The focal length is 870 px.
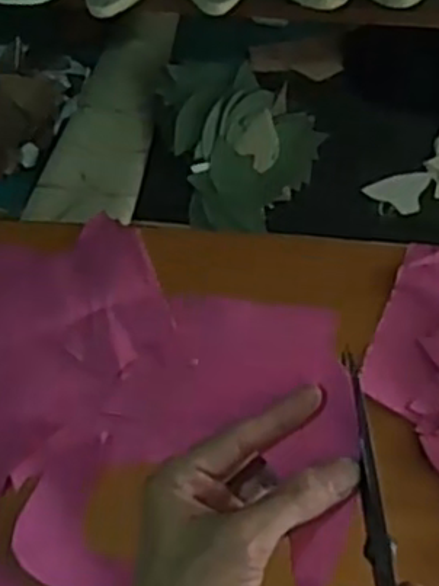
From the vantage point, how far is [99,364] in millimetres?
844

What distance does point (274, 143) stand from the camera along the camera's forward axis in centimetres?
105.5

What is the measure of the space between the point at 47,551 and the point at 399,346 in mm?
367

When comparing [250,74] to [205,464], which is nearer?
[205,464]

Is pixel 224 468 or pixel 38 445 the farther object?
pixel 38 445

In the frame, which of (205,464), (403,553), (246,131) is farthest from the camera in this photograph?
(246,131)

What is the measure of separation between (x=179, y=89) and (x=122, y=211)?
0.535ft

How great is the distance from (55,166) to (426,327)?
477mm

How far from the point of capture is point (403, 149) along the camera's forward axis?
1.07 meters

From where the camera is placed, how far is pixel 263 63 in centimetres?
117.2

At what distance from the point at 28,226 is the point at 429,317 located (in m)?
0.43

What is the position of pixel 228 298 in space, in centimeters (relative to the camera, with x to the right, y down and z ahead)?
(1.0, 0.5, 88.7)

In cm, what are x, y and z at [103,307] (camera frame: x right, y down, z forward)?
(-11.5, 1.3, 87.5)

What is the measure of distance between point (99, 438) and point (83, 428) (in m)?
0.02

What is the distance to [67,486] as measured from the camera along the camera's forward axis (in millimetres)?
792

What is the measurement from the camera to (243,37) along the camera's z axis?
1.18 meters

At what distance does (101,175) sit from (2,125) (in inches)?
6.63

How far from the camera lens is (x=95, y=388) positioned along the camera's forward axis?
2.730 ft

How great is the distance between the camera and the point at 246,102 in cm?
105.6

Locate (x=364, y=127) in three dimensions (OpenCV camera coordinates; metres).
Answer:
(0.185, -0.211, 1.090)

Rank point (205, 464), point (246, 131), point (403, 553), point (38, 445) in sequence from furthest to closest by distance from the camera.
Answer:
point (246, 131)
point (38, 445)
point (403, 553)
point (205, 464)

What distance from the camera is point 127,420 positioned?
818mm

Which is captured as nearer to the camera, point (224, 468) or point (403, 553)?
point (224, 468)
